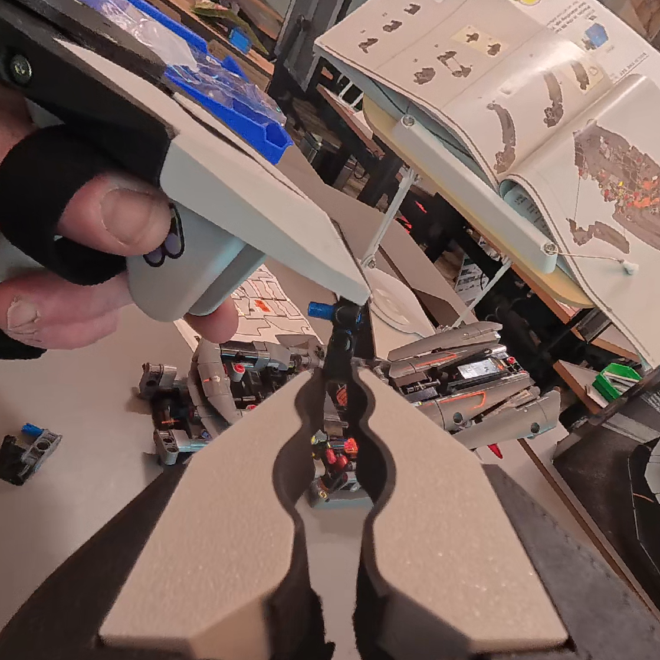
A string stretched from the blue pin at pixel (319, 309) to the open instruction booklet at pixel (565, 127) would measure 0.469 metres.
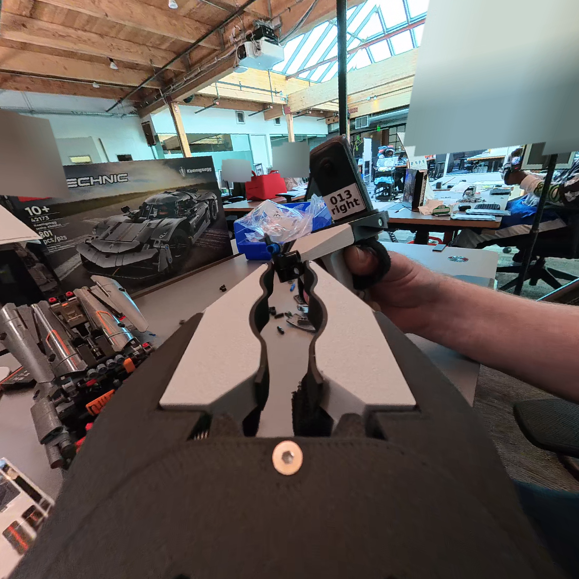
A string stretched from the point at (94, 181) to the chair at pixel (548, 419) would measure 0.818 metres.
